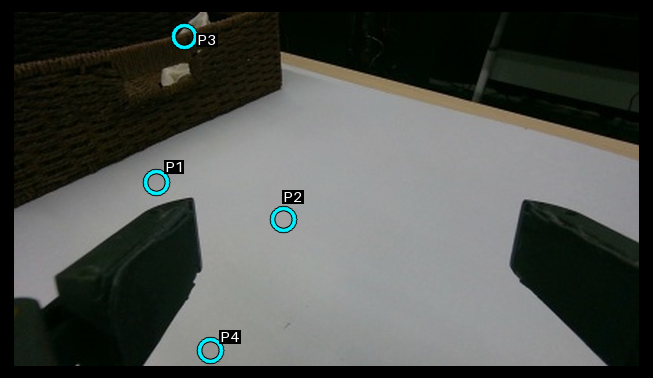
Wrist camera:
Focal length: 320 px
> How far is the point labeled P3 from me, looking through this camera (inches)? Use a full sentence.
The photo places the point labeled P3 at a depth of 13.9 in.
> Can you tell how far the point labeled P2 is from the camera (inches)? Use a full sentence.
The estimated depth of the point labeled P2 from the camera is 11.5 in.
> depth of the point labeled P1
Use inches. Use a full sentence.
The point labeled P1 sits 13.1 in from the camera.
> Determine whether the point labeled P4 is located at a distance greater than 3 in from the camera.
Yes.
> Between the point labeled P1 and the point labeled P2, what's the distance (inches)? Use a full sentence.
The distance of the point labeled P1 from the point labeled P2 is about 5.8 in.
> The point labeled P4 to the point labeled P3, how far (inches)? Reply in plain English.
Straight-line distance, the point labeled P4 to the point labeled P3: 12.6 in.
